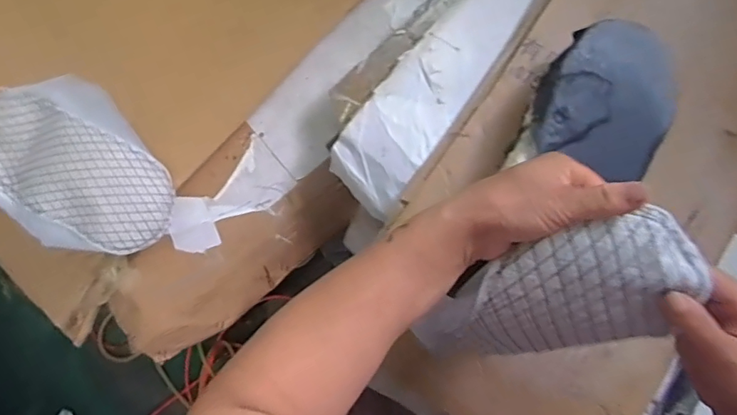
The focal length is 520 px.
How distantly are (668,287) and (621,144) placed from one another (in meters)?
0.288

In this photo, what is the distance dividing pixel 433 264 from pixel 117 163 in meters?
0.531

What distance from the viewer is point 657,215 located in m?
0.348

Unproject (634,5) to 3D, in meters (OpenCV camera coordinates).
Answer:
(0.380, -0.288, 0.744)

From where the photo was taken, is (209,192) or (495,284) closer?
(495,284)

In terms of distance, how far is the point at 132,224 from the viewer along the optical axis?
71.1 centimetres

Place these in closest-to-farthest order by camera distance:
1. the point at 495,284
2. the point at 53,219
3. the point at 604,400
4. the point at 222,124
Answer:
1. the point at 495,284
2. the point at 604,400
3. the point at 53,219
4. the point at 222,124

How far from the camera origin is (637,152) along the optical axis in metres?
0.596

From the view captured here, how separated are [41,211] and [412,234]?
1.983ft

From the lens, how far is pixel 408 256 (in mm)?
354

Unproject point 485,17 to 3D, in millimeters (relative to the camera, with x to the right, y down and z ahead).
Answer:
(166, -270, 741)

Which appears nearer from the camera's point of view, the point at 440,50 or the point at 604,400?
the point at 604,400

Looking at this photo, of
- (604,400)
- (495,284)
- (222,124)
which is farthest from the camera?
(222,124)

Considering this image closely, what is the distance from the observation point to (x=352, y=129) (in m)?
0.715

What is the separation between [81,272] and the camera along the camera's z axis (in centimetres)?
80.6

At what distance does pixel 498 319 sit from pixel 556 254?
2.87 inches

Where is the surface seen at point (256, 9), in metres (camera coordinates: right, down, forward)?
(-0.170, -0.302, 0.797)

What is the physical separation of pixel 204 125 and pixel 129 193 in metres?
0.160

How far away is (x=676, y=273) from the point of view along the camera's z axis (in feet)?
1.152

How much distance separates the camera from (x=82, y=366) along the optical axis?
1414mm

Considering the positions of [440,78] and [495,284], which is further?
[440,78]

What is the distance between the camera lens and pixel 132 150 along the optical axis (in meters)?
0.729

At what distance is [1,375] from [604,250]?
1.553 m
